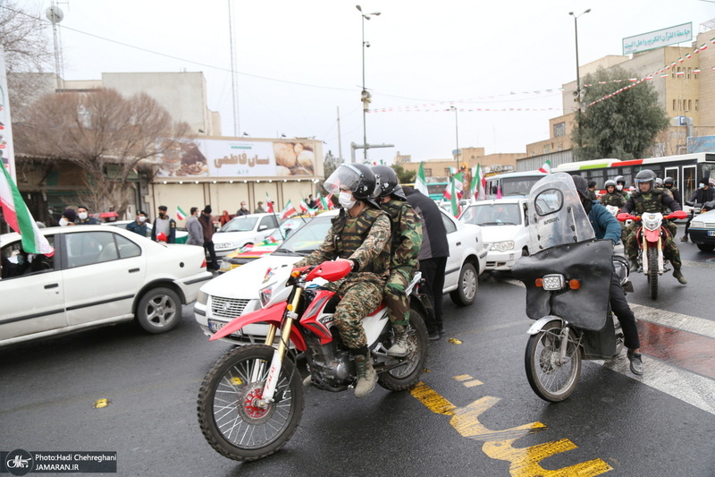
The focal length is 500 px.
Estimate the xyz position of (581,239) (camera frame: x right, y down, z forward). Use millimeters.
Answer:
(1822, 7, 4031)

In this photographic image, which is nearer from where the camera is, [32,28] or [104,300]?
[104,300]

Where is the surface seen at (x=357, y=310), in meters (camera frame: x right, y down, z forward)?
(0.00, 0.51, 3.54)

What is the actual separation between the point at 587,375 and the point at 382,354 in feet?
6.63

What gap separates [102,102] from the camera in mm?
24906

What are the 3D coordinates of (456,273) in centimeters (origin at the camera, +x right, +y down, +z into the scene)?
(149, 52, 746)

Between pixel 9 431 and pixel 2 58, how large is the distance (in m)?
6.95

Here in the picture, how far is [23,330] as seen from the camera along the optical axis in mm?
5668

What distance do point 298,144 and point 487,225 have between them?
1359 inches

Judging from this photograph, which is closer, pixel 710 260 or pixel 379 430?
pixel 379 430

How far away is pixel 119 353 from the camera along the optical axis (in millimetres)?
6102

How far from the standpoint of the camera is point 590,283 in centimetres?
387

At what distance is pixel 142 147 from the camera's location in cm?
2711

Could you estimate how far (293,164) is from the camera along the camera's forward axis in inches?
1690

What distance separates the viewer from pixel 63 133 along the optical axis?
23.6 meters

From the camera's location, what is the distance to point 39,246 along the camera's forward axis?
5742 millimetres

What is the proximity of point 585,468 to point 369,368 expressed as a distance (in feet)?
5.03

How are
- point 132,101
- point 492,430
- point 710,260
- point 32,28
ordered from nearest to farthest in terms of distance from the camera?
point 492,430
point 710,260
point 32,28
point 132,101

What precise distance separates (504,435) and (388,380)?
3.60 feet

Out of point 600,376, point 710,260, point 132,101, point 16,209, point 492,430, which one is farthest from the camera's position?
point 132,101

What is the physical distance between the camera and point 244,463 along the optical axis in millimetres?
3301

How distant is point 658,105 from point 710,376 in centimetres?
3613

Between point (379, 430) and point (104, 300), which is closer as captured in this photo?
point (379, 430)
